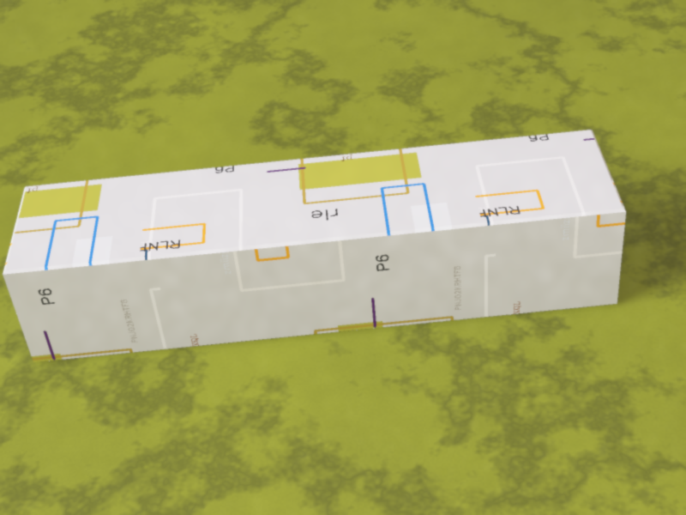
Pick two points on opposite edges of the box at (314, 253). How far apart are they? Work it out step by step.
Actual size ≈ 5.8 cm
Opposite edges: (305, 159), (323, 332)
Apparent size = √((323 − 305)² + (332 − 159)²) = 174 px
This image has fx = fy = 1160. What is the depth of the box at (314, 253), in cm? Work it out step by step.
Depth = focal length × actual size ÷ apparent size = 1160 × 5.8 ÷ 174 = 38.7 cm
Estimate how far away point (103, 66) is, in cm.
52.4
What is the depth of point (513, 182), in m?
0.37
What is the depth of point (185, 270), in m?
0.36
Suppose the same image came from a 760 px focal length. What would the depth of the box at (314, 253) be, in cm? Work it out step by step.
Depth = focal length × actual size ÷ apparent size = 760 × 5.8 ÷ 174 = 25.3 cm
